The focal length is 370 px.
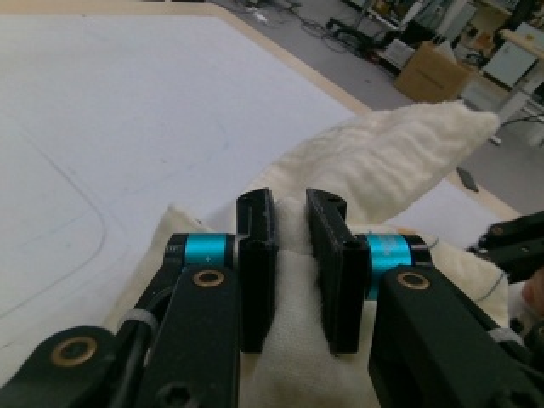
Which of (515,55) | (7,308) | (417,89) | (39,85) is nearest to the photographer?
(7,308)

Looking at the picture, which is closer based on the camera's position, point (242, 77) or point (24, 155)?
point (24, 155)

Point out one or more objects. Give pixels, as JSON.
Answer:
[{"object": "printed cloth", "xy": [402, 145]}]

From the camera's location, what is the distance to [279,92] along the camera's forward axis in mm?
394

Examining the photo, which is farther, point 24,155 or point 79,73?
point 79,73

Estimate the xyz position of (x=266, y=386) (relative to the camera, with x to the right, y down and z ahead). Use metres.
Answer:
(-0.001, 0.042, 0.085)

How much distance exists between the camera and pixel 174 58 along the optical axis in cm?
34.7

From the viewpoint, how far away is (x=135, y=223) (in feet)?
0.641

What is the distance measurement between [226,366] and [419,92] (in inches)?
125.67

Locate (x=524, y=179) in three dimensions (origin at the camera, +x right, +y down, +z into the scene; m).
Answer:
(1.801, -0.176, 2.723)

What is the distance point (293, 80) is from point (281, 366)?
1.282 ft

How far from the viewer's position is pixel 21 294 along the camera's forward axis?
14.6 centimetres

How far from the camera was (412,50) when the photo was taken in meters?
3.131

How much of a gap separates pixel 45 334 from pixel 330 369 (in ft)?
0.385

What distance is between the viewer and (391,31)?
132.19 inches

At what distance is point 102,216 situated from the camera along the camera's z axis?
7.48 inches

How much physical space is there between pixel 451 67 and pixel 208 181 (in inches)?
117.18

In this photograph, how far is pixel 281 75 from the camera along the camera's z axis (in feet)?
1.403
